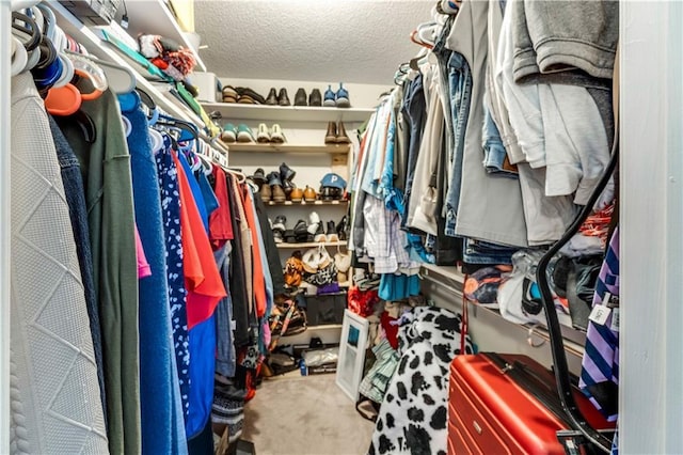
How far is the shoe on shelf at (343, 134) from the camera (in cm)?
249.4
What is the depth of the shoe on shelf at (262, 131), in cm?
237.9
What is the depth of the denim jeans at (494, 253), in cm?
85.5
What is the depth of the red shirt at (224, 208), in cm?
104.2
